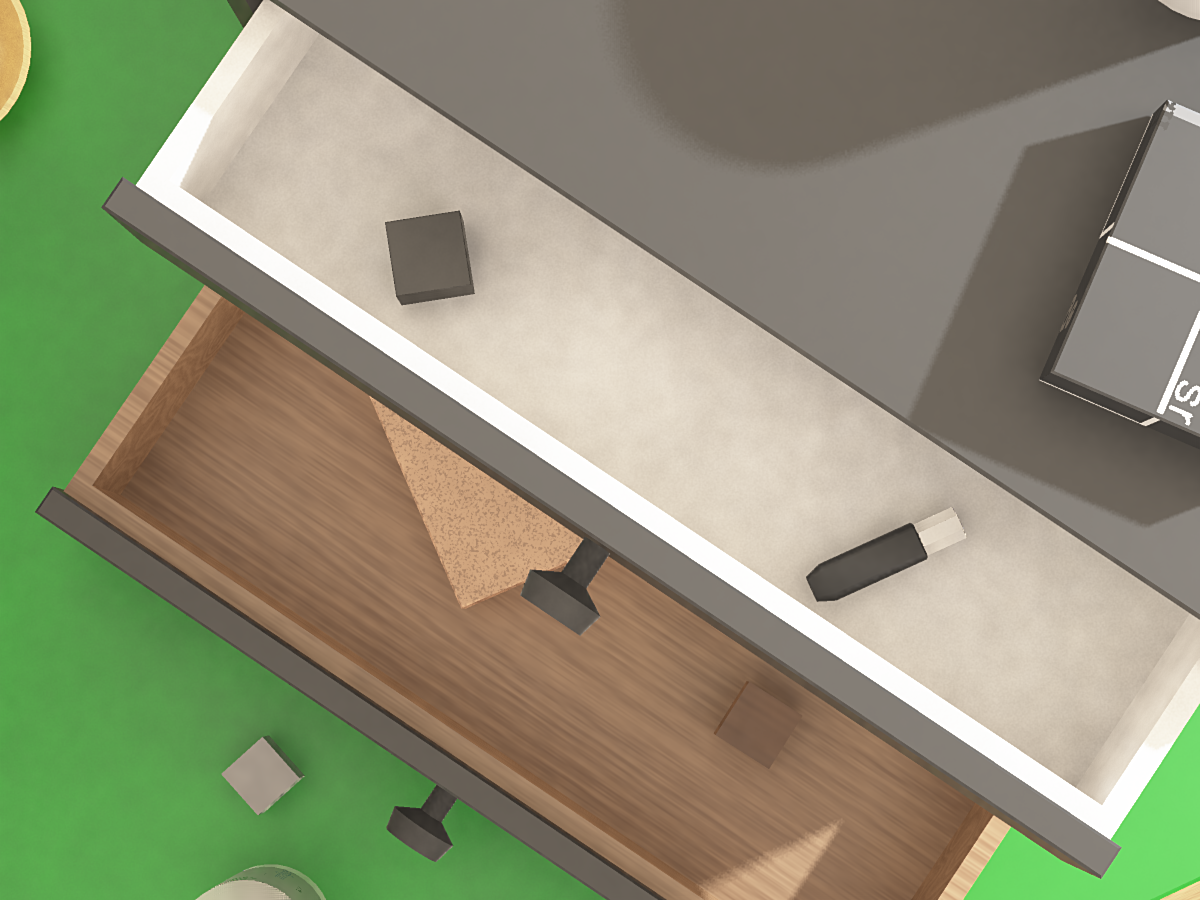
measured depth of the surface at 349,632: 1.200 metres
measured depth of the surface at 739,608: 0.923 metres
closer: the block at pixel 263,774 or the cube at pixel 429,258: The cube
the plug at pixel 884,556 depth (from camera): 0.993 metres
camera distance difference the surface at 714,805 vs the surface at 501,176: 0.180 metres
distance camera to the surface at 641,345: 1.010 metres
